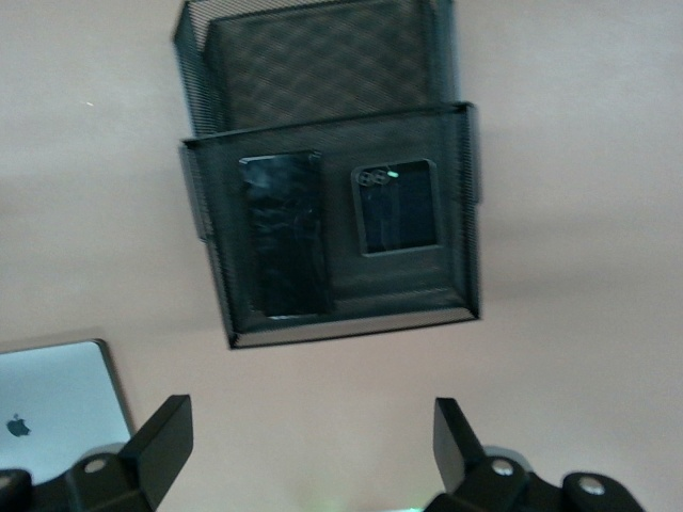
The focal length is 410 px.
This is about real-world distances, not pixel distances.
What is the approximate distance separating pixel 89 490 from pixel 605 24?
60.4 cm

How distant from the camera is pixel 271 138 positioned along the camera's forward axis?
0.361 metres

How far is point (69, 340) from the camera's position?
1.845 ft

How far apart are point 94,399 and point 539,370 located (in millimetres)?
629

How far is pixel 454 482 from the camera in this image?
4.76 inches

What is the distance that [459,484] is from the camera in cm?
10.5

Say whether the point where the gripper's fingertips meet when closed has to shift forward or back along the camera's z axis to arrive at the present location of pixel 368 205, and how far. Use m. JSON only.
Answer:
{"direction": "forward", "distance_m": 0.212}

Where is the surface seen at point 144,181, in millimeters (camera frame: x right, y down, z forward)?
(-247, -94, 508)

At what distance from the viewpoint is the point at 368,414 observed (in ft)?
1.947

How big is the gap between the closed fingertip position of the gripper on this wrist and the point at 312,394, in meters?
0.443

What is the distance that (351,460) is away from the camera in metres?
0.614

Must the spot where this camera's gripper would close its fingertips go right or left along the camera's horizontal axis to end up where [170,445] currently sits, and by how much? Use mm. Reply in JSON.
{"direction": "left", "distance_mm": 45}

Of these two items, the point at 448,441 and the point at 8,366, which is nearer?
the point at 448,441

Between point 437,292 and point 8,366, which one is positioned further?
point 8,366

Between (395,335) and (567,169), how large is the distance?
0.303 meters

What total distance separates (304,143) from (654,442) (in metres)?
0.668

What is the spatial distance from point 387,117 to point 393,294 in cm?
20.0

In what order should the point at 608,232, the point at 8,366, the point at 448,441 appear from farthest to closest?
1. the point at 8,366
2. the point at 608,232
3. the point at 448,441

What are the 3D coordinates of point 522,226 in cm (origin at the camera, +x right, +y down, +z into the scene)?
(22.7, -3.9, 52.3)

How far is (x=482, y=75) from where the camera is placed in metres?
0.478

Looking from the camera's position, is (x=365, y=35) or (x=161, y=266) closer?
(x=365, y=35)

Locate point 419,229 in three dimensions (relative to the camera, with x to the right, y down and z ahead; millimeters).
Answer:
(69, -25, 379)

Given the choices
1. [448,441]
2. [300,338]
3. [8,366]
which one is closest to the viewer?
[448,441]

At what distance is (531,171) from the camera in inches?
19.91

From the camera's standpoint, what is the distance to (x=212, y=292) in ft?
1.789

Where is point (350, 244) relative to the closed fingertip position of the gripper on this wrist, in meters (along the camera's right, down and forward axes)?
(0.017, -0.072, 0.228)

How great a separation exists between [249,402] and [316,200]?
1.159 ft
